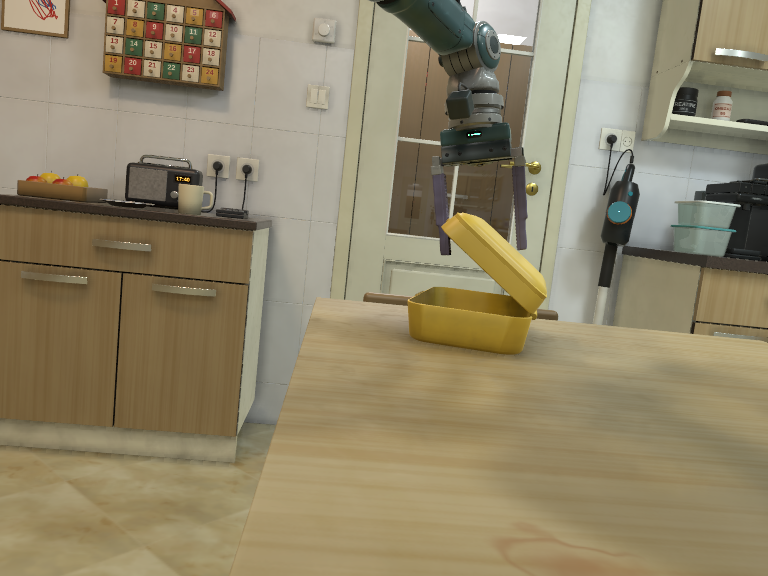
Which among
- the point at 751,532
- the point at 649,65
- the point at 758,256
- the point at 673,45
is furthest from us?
the point at 649,65

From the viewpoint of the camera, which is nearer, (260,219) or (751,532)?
(751,532)

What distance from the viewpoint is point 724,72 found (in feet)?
7.302

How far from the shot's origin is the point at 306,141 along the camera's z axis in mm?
2348

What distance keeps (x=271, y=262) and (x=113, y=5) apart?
1062 millimetres

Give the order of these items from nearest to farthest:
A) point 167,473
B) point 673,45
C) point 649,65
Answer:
point 167,473 < point 673,45 < point 649,65

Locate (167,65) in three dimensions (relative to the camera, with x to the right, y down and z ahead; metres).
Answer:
(-0.778, -0.800, 2.205)

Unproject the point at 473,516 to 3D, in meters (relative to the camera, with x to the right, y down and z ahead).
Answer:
(0.042, 0.106, 0.285)

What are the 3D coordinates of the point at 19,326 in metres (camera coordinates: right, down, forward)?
(-1.160, 0.123, 1.953)

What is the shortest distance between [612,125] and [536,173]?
355 mm

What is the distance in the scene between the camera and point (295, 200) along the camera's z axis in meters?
2.373

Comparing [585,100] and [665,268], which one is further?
[585,100]

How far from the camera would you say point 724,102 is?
2299 mm

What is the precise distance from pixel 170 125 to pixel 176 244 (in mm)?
609

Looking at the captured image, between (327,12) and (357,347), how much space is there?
6.618ft

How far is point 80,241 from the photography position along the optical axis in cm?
193.2

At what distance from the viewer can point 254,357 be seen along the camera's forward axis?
2320mm

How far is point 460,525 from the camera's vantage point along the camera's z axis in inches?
10.84

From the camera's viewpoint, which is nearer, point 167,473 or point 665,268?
point 167,473

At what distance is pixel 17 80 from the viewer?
2.254 metres

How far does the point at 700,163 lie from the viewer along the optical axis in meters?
2.459

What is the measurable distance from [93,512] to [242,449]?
60.2 centimetres

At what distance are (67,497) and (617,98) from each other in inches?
92.41
